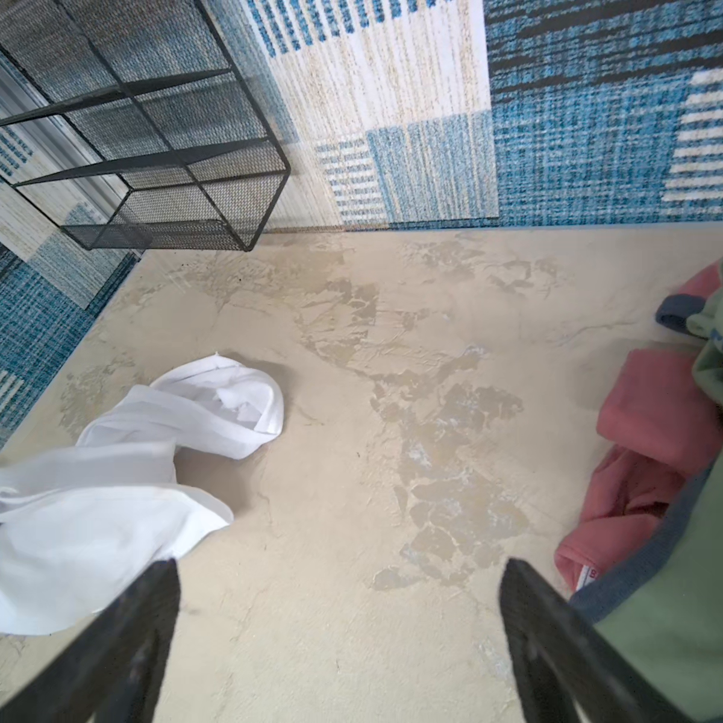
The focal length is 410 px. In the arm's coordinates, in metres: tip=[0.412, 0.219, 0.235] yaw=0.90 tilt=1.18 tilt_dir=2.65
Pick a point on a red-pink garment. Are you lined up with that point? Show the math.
Red-pink garment: pixel (660, 420)
Where the gripper would land if it went straight down: (467, 659)
Error right in the picture ≈ 0.132 m
Error up in the picture ≈ 0.094 m
Picture right, in the arm's axes = (cos(yaw), sin(yaw)) = (cos(0.90), sin(0.90)) = (0.622, 0.783)
Picture up, in the arm's axes = (-sin(yaw), cos(yaw)) = (-0.783, 0.622)
Move = error right × picture right + error up × picture up = 0.132 × (0.622, 0.783) + 0.094 × (-0.783, 0.622) = (0.009, 0.162) m
Goal = tip + move = (0.412, 0.219) + (0.009, 0.162) = (0.421, 0.381) m
Length of the move = √(0.009² + 0.162²) = 0.162 m
Lined up (within 0.02 m)? 0.162 ≥ 0.02, so no
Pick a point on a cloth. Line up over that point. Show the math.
Cloth: pixel (94, 510)
Where the gripper would land if it went straight down: (467, 659)
Error right in the picture ≈ -0.221 m
Error up in the picture ≈ 0.080 m
Picture right, in the arm's axes = (cos(yaw), sin(yaw)) = (cos(0.90), sin(0.90)) = (0.622, 0.783)
Picture up, in the arm's axes = (-sin(yaw), cos(yaw)) = (-0.783, 0.622)
Move = error right × picture right + error up × picture up = -0.221 × (0.622, 0.783) + 0.080 × (-0.783, 0.622) = (-0.200, -0.123) m
Goal = tip + move = (0.412, 0.219) + (-0.200, -0.123) = (0.212, 0.096) m
Length of the move = √((-0.200)² + (-0.123)²) = 0.235 m
Lined up before the move (within 0.02 m)? 0.235 ≥ 0.02, so no
